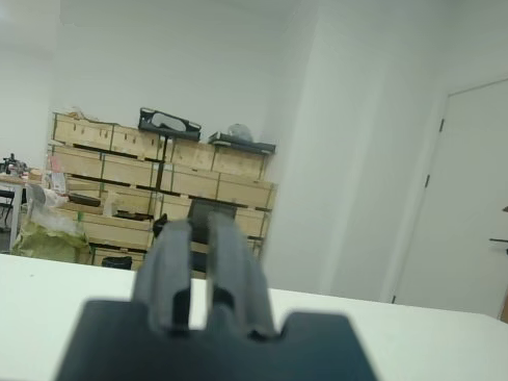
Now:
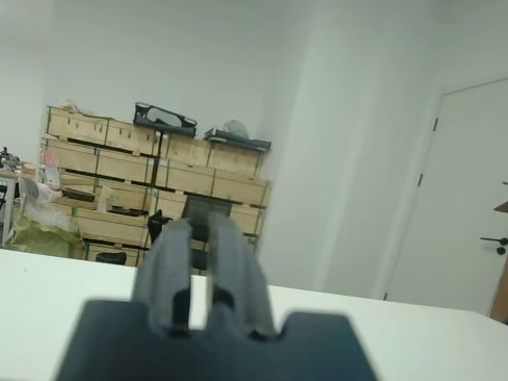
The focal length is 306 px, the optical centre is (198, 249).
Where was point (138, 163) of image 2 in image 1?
[143, 168]
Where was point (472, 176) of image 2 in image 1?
[479, 176]
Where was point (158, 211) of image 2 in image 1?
[163, 215]
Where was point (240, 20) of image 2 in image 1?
[243, 24]
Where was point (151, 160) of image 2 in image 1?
[156, 165]
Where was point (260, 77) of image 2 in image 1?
[264, 81]
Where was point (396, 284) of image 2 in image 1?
[405, 286]
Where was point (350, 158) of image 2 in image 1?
[356, 160]
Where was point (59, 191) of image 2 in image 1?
[66, 196]
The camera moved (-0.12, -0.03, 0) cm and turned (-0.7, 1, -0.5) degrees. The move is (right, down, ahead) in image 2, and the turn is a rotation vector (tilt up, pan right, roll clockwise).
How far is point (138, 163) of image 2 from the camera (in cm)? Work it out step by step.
In image 1: (143, 168)
Lens distortion: small
Without the rotation = (143, 168) rotated by (0.7, -1, 0.5) degrees = (138, 163)
Disparity in x = 138 - 138 = 0 px, too small to triangulate
Estimated depth ≈ 262.4 cm
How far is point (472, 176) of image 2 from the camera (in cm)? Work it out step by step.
In image 1: (479, 176)
Lens distortion: too large to triangulate
Estimated depth ≈ 194.6 cm
